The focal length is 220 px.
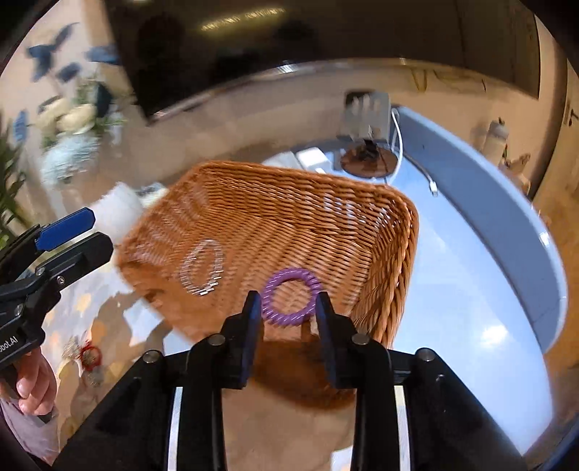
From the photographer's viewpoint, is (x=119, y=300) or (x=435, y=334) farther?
(x=119, y=300)

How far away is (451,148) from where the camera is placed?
210mm

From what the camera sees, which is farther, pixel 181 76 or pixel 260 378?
pixel 181 76

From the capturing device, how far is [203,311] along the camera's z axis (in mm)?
192

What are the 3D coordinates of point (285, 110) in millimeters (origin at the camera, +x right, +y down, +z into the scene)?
(-5, -228, 343)

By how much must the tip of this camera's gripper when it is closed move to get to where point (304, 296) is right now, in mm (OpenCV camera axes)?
(12, 12, 61)

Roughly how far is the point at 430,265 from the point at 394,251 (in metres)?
0.080

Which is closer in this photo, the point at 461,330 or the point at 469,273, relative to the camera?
the point at 461,330

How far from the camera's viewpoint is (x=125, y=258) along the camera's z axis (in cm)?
20.5

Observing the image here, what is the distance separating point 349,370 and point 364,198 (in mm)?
170

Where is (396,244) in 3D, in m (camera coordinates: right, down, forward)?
(0.085, 0.003, 0.161)

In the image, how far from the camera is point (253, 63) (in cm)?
19.1

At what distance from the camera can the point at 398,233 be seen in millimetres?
169

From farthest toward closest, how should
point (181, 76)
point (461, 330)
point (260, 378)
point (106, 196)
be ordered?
1. point (106, 196)
2. point (181, 76)
3. point (461, 330)
4. point (260, 378)

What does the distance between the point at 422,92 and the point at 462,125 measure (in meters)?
0.190

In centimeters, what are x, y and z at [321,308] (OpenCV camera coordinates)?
(1.6, 3.3, 10.7)

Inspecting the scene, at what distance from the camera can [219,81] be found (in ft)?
0.651

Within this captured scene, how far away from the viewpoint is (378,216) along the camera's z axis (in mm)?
201

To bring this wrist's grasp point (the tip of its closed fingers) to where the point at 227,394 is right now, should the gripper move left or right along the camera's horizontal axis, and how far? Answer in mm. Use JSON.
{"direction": "left", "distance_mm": 56}

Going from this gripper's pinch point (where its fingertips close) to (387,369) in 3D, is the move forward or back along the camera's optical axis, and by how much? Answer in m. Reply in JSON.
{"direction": "back", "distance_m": 0.070}

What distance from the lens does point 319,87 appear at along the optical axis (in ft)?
1.043

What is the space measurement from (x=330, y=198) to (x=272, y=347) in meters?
0.152

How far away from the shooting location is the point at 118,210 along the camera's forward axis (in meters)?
0.264

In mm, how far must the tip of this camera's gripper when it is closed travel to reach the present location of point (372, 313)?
56

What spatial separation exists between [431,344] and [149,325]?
30.3 centimetres

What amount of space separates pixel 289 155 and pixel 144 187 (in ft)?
0.977

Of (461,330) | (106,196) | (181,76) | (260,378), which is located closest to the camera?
(260,378)
